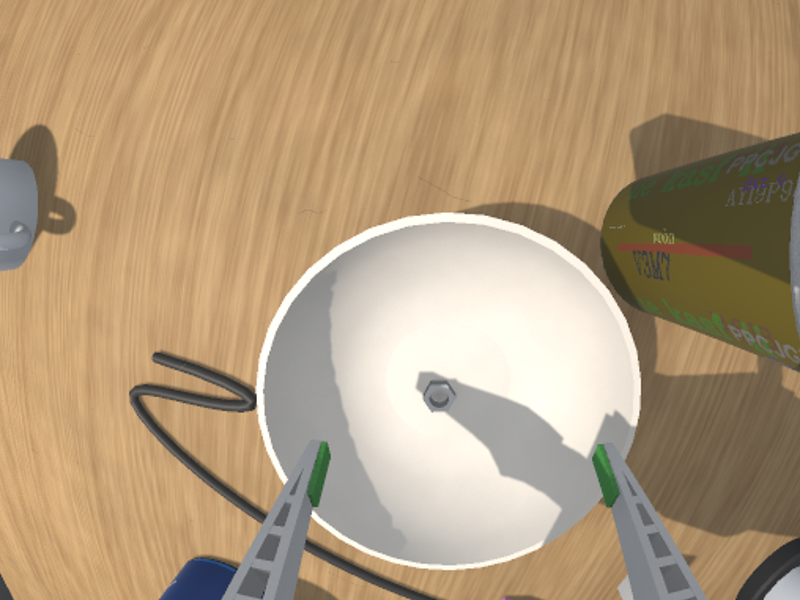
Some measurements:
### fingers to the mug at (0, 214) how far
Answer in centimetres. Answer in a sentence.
The gap is 30.1 centimetres.

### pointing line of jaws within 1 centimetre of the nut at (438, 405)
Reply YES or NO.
NO

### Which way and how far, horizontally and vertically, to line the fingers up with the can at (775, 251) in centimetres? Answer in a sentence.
The offset is 6.3 centimetres right and 8.4 centimetres up.

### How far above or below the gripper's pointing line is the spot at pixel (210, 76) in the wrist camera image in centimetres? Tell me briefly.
Around 12.9 centimetres up, I think.

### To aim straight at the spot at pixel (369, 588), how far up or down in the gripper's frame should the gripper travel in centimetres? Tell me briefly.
Around 14.9 centimetres down, I think.

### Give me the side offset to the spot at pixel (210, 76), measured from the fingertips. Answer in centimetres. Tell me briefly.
Something like 12.9 centimetres left.

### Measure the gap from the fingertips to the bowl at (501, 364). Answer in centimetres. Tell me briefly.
Close to 6.1 centimetres.

